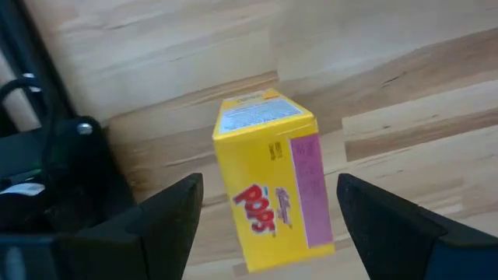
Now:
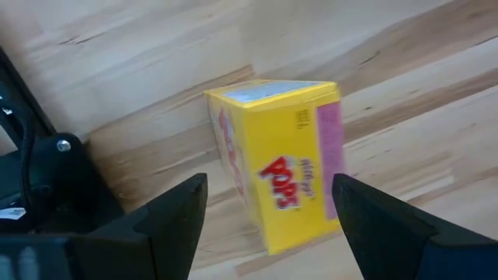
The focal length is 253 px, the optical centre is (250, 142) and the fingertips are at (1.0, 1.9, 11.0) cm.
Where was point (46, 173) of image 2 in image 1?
[64, 154]
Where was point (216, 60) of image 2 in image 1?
[242, 62]
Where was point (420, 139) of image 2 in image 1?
[436, 163]
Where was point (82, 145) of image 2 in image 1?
[102, 130]
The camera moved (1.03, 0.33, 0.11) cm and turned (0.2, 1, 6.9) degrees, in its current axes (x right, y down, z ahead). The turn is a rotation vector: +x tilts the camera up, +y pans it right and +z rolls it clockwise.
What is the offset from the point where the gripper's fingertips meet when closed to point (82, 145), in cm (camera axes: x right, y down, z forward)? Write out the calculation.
Same point in image 1: (102, 130)
Lens distortion: small
With the camera's turn undone = (102, 130) rotated by (-0.2, -1, -6.9) degrees = (96, 149)
Shift in x = 96 - 82 = 14 px
Pixels from centre = 96 - 250 = -154 px
Depth = (focal length * move right - pixels from centre * move ahead) / shift = (253 * 1.03 - (-154) * 0.11) / 14 = (260.59 - (-16.94)) / 14 = 277.53 / 14 = 19.8 cm
Right of the camera ~ -13.3 cm
Down from the camera ~ 0.3 cm
From the fingertips = (right, down, depth) - fingertips = (-13.3, 0.3, 19.8) - (1.0, 1.9, 11.0) = (-14.3, -1.6, 8.8) cm
Would closing now pinch that exact spot? no
